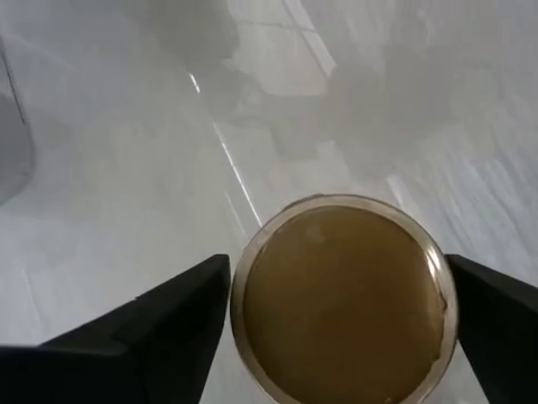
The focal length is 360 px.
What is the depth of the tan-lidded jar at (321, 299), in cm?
8.8
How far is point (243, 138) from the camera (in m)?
0.220
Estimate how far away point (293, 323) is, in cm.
9.0
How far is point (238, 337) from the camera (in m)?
0.091
